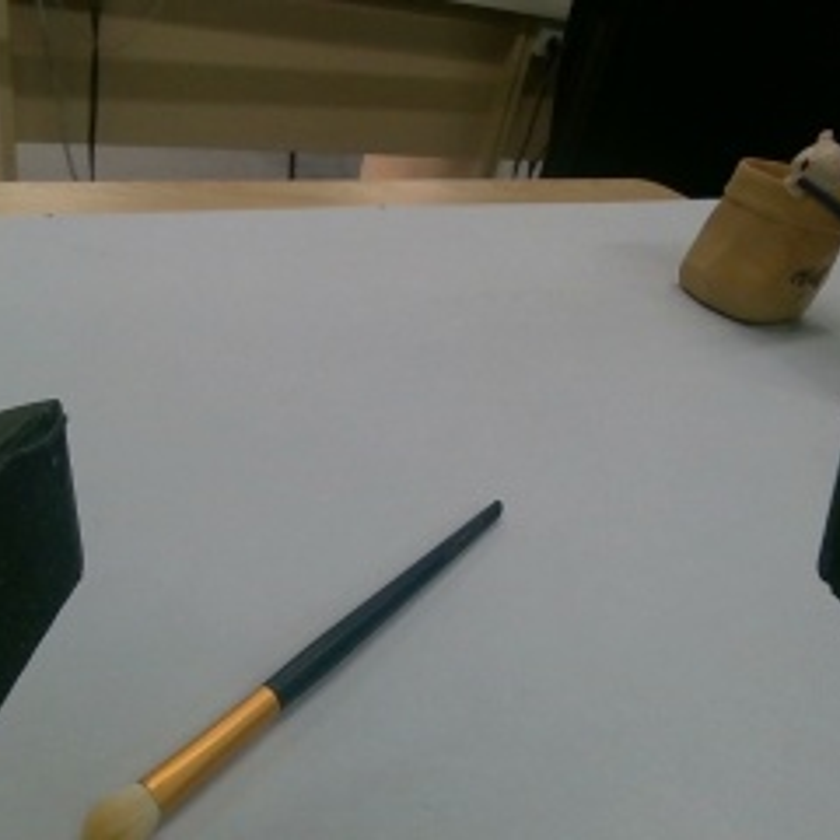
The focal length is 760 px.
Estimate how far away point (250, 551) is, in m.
0.219
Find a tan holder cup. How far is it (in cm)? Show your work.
Position in the image: (764, 250)
Edge pixels: (713, 215), (824, 281)
Span in the image = sqrt((824 - 713)^2 + (281 - 215)^2) = 129 px
Actual span: about 7.3 cm
Distance = focal length * actual span / span in the image = 760 * 7.3 / 129 = 43.0 cm
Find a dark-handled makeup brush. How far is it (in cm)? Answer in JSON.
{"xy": [131, 806], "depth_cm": 14.7}
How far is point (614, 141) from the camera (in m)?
1.499
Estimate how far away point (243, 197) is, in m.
0.504
